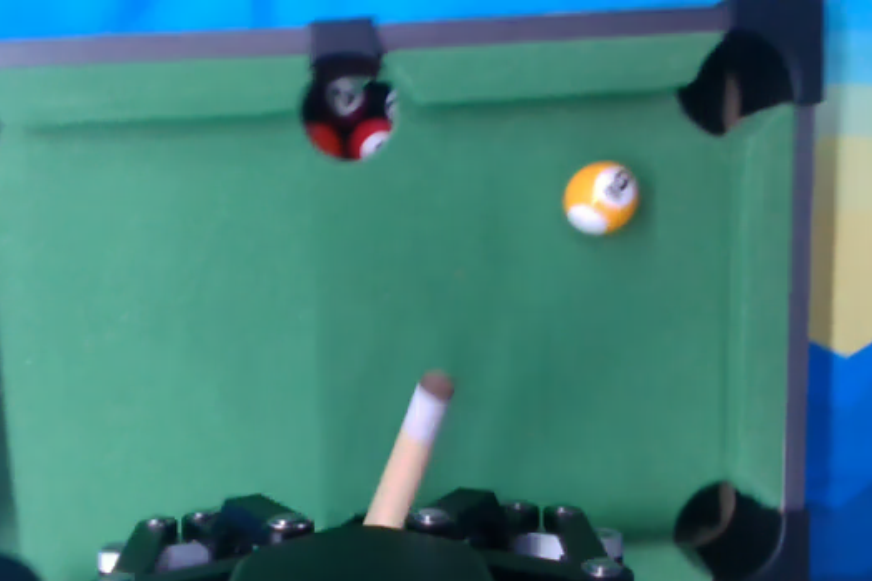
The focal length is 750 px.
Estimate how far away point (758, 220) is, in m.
0.289
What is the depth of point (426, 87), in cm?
27.0
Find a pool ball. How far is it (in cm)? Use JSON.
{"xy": [603, 185], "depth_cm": 27.2}
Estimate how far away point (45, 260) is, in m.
0.283
